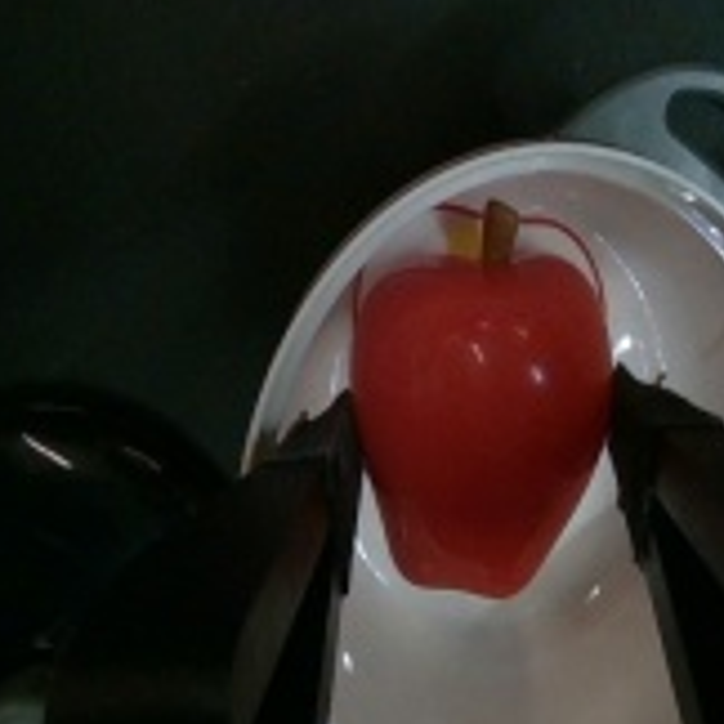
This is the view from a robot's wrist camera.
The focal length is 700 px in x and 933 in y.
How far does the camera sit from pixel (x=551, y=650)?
About 0.172 m.
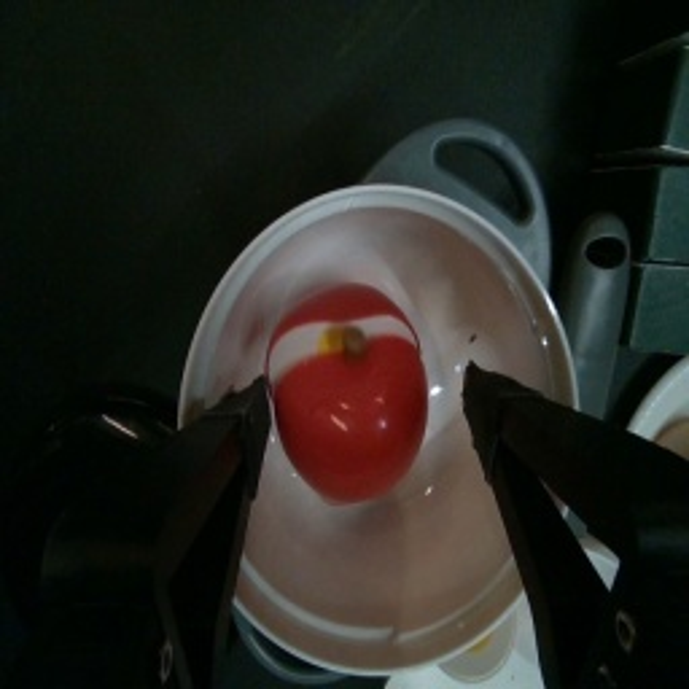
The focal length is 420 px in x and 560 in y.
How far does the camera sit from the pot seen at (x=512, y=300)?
About 0.122 m.
